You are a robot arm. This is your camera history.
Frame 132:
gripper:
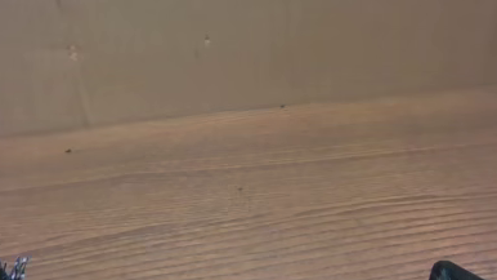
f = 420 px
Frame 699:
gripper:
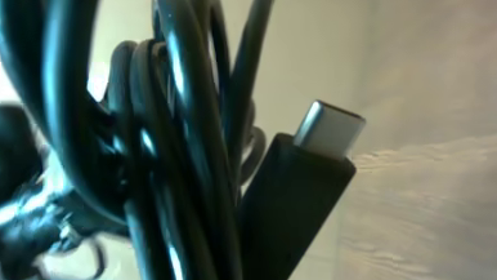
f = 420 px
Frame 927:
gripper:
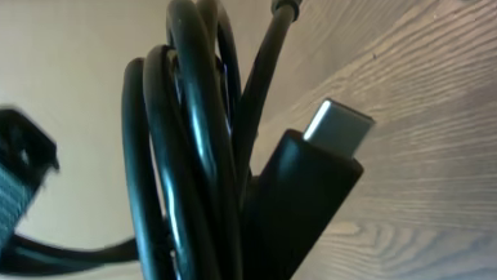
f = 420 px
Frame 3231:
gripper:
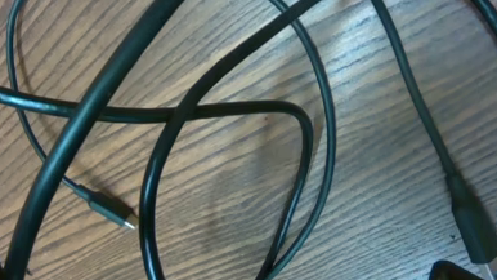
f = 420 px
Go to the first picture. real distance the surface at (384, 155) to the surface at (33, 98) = 49.3 cm.
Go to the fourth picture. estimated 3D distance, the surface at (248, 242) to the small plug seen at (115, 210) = 8.0 cm.
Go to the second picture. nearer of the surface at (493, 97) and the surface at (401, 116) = The surface at (493, 97).
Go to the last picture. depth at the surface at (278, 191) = 21.5 cm.
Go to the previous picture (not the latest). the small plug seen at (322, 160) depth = 8.7 cm.
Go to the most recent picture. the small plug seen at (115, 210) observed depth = 23.9 cm.
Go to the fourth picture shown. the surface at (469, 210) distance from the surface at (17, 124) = 25.7 cm.
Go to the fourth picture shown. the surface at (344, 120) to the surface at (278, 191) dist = 4.9 cm.
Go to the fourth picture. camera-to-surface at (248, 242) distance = 22.6 cm.
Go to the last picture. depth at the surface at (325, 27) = 19.2 cm.
